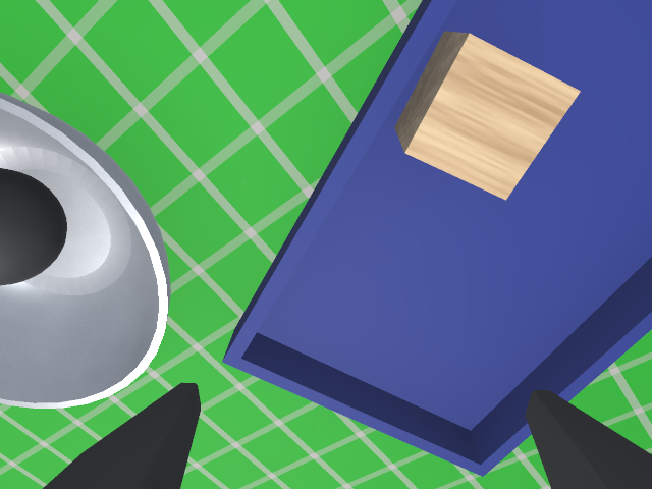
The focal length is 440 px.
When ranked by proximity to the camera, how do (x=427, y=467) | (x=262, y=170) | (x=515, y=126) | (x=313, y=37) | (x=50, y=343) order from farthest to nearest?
(x=427, y=467) → (x=50, y=343) → (x=262, y=170) → (x=313, y=37) → (x=515, y=126)

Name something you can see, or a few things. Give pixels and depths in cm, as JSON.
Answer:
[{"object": "tray", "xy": [460, 265], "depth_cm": 18.4}, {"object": "bowl", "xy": [94, 279], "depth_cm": 19.5}, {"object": "cube", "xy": [481, 113], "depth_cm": 12.3}]

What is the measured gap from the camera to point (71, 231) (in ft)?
0.608

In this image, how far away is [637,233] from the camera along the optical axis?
174 mm

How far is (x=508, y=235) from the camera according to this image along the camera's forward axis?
0.177 m

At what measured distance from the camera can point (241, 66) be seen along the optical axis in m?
0.156

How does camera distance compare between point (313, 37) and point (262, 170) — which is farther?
point (262, 170)

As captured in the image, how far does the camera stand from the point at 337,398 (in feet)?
0.647

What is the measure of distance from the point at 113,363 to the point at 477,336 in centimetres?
15.8

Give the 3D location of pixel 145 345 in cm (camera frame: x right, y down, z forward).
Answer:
(-7.0, 3.9, 17.0)

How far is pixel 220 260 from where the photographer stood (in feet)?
0.632

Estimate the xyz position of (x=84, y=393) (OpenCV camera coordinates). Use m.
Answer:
(-0.097, 0.060, 0.177)

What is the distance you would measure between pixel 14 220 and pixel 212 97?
7.9 cm

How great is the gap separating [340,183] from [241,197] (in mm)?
48

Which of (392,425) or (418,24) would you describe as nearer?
(418,24)

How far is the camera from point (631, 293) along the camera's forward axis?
17.8cm

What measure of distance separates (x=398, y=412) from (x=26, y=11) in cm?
22.0

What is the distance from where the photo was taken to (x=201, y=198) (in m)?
0.180
